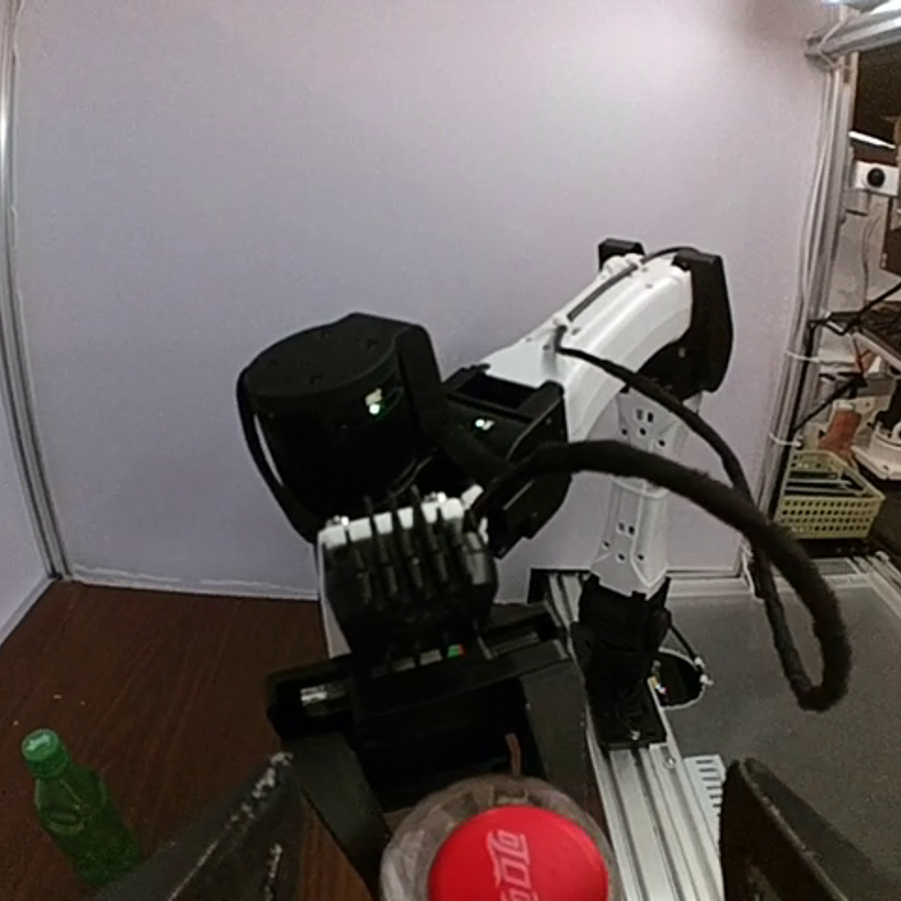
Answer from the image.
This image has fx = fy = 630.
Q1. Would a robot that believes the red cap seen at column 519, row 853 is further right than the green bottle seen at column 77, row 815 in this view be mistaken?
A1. no

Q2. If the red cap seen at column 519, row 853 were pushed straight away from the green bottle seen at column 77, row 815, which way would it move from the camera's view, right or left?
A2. right

